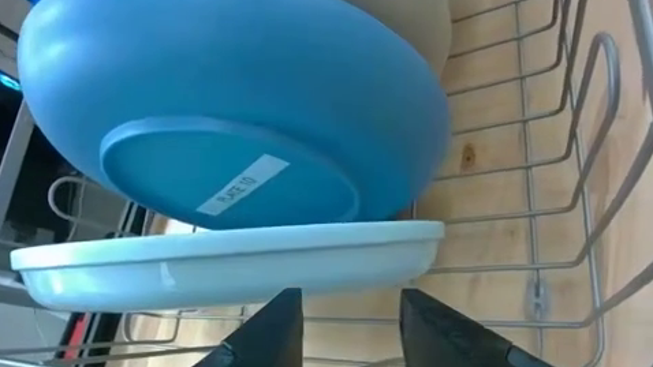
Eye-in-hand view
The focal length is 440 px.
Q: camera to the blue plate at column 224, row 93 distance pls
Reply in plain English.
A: About 14.5 cm from the camera.
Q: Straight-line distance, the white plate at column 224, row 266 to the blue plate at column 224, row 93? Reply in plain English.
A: Roughly 5.8 cm.
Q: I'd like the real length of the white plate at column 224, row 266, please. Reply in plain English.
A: Around 13.4 cm long.
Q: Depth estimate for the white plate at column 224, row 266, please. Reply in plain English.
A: Close to 12.8 cm.
